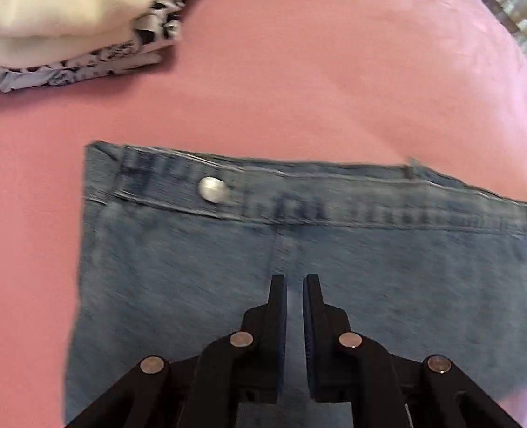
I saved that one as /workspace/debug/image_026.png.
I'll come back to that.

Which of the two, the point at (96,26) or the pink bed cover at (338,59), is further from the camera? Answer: The pink bed cover at (338,59)
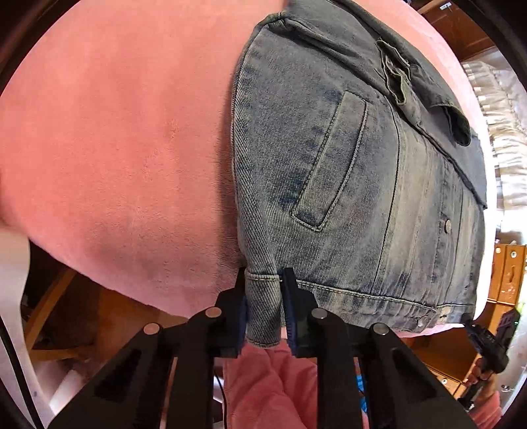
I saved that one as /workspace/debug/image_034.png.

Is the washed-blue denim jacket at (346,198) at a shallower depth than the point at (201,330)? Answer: No
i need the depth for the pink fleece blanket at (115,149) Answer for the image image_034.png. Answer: 101 mm
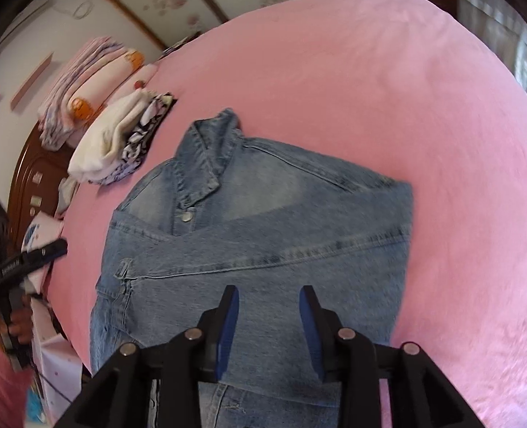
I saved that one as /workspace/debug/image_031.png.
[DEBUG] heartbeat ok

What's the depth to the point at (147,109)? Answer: 512 mm
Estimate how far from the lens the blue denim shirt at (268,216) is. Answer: 262 mm
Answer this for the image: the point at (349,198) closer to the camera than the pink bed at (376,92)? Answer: Yes
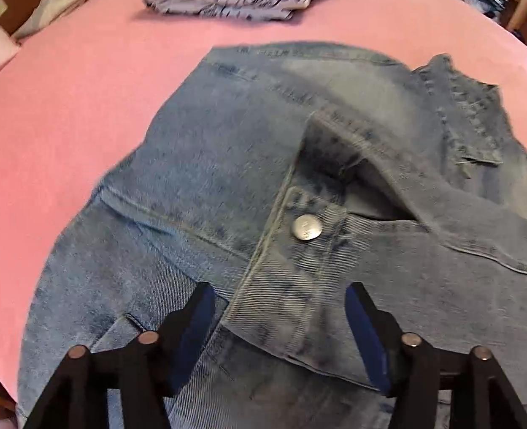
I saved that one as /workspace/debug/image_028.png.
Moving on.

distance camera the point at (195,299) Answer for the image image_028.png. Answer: 97 mm
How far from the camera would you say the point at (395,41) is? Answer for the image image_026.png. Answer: 329 mm
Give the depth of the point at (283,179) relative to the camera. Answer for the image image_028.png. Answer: 183 mm
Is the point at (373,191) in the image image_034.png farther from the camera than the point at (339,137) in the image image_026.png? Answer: No
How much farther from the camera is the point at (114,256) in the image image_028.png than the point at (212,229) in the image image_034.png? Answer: 45 mm
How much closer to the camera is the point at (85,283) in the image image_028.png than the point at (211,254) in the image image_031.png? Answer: 126 mm
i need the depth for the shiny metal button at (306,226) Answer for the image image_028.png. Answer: 167 mm
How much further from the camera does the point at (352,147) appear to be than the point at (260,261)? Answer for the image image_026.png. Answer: 72 mm
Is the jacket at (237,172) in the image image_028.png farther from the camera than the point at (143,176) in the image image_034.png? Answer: Yes
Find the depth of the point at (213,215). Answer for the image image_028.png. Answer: 172 mm
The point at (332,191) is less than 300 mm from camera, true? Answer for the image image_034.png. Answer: Yes
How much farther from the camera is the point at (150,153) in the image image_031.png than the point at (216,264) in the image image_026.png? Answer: 344 mm
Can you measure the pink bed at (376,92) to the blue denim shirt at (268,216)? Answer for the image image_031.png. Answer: 242 mm
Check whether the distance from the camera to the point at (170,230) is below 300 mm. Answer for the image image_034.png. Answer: Yes
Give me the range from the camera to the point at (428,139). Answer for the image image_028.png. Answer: 206 mm
